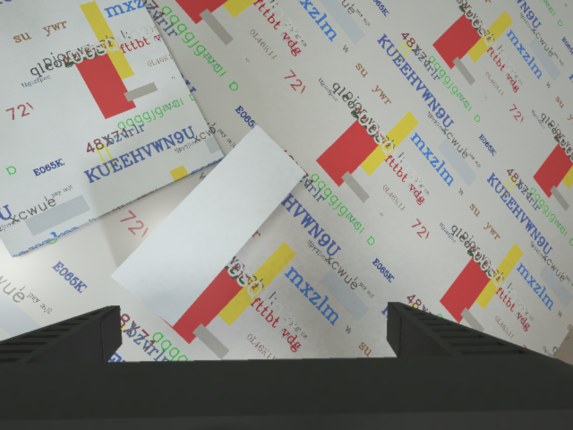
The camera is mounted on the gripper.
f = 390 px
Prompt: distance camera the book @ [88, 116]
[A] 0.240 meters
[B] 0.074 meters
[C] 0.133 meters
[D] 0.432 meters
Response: [A] 0.240 meters

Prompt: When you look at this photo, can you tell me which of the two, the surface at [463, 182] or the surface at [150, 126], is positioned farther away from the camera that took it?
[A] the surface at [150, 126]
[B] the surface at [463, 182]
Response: [B] the surface at [463, 182]

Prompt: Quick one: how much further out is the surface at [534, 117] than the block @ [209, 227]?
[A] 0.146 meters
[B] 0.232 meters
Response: [A] 0.146 meters

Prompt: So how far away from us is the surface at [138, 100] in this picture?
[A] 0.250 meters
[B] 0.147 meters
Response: [A] 0.250 meters

